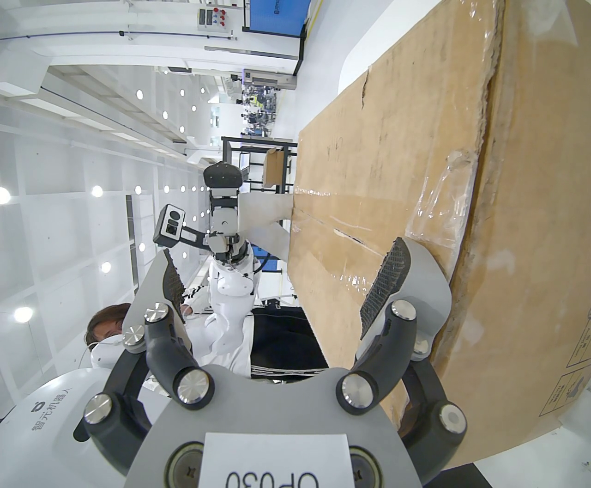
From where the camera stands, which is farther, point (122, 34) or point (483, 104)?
point (122, 34)

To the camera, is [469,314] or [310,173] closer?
[469,314]

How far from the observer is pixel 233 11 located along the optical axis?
9.667 feet

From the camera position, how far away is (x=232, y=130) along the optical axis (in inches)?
214.42

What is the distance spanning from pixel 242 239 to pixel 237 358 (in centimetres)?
50.4

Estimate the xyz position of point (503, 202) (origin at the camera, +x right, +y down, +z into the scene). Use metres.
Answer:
(0.074, -0.012, 0.068)

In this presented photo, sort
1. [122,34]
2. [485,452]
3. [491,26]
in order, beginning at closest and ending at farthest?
1. [491,26]
2. [485,452]
3. [122,34]

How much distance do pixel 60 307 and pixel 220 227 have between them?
4372 mm

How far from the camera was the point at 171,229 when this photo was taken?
0.363 meters

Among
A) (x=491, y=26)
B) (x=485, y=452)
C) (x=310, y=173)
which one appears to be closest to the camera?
(x=491, y=26)

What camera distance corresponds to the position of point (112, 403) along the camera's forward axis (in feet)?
0.199

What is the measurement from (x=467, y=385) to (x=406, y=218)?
0.075 meters

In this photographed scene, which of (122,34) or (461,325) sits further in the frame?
(122,34)

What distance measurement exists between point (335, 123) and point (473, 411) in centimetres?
22.6

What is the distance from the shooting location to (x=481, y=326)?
0.079 metres

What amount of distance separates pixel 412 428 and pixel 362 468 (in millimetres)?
26

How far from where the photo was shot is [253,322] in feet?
2.694

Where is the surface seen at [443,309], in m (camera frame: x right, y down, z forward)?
(0.055, 0.025, 0.074)

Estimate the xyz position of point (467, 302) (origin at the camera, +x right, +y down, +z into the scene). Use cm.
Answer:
(6.7, 2.3, 7.6)

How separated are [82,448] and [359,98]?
0.518 m

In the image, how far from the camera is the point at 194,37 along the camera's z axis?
3.023m

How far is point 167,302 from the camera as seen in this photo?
8.6cm

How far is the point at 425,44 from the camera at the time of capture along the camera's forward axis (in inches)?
3.38
